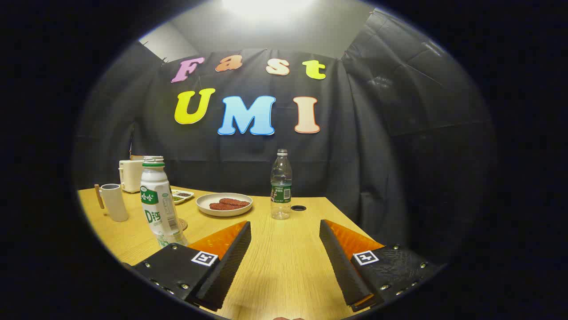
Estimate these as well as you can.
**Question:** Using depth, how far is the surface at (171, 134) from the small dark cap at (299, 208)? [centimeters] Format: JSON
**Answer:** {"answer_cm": 92.0}

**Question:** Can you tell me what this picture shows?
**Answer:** A two-fingered gripper reaches over a wooden table with bottles, a mug and a plate of food, in front of a black curtain with colourful letters.

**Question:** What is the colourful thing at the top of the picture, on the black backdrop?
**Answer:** letters spelling "Fast UMI"

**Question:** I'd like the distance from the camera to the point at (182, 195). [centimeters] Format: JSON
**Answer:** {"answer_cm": 50.3}

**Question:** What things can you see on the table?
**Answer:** two bottles, a plate of reddish-brown food, a mug, a white container, a small dark cap

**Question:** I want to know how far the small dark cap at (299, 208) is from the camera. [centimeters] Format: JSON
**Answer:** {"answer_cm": 53.2}

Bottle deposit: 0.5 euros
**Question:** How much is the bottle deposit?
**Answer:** 0.5 euros

